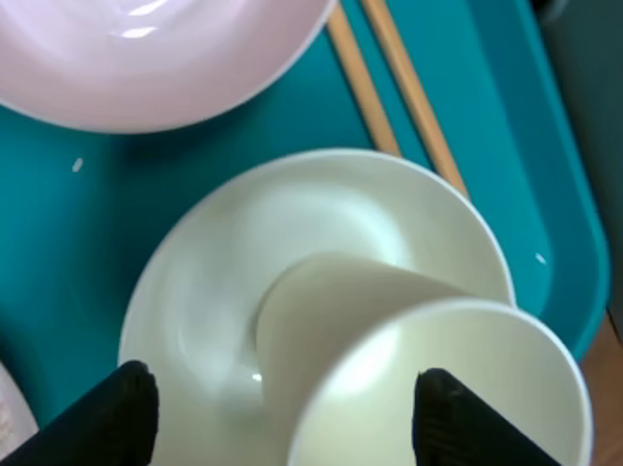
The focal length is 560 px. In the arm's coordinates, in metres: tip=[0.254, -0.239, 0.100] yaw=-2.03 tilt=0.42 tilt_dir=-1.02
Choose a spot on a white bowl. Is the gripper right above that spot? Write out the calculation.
White bowl: pixel (197, 293)
Where the gripper would land: (218, 269)
Error right in the image ≈ -0.007 m
Error up in the image ≈ -0.008 m
Image right, in the arm's axes = (cos(yaw), sin(yaw)) = (cos(-2.03), sin(-2.03)) = (-0.443, -0.896)
Image up, in the arm's axes = (-sin(yaw), cos(yaw)) = (0.896, -0.443)
Move = error right × image right + error up × image up = -0.007 × (-0.443, -0.896) + (-0.008) × (0.896, -0.443) = (-0.004, 0.010) m
Target = tip + move = (0.254, -0.239) + (-0.004, 0.010) = (0.250, -0.229) m
Length of the move = √((-0.004)² + 0.010²) = 0.011 m
Lined up (within 0.02 m)? 0.011 < 0.02, so yes
